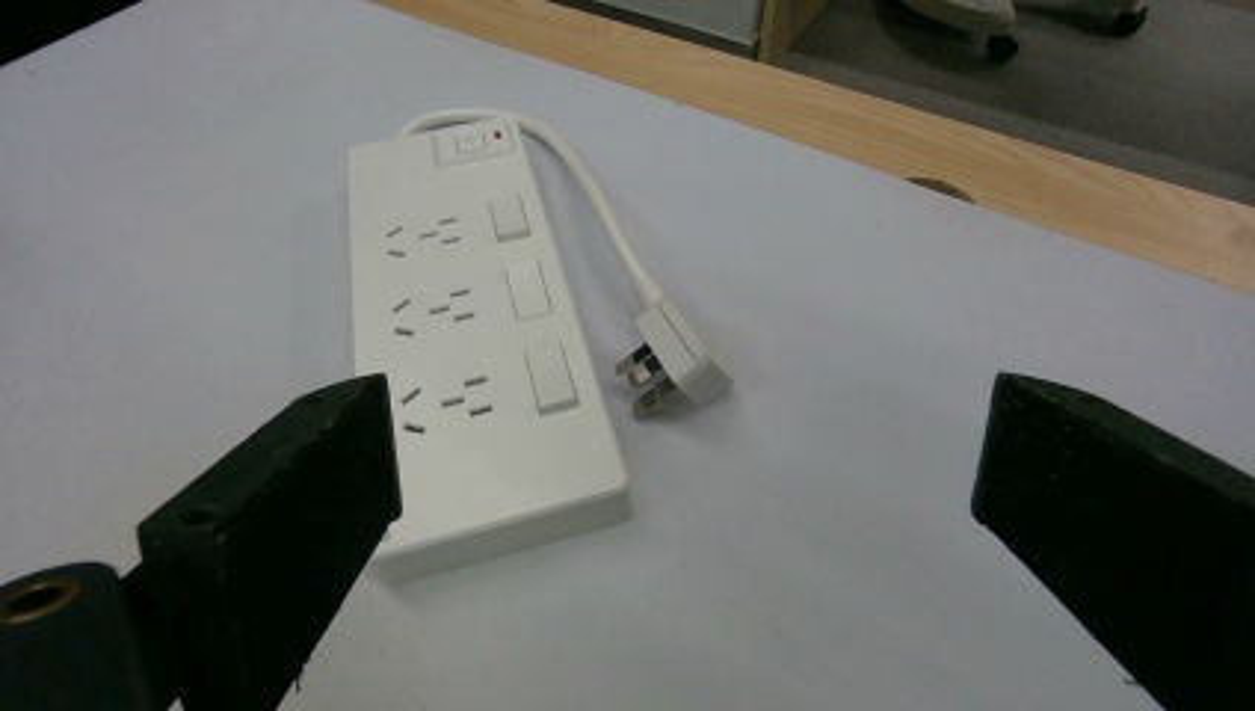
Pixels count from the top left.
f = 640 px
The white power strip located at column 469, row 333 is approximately 3.3 inches in width.
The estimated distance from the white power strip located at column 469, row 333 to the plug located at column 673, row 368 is 3.1 inches.
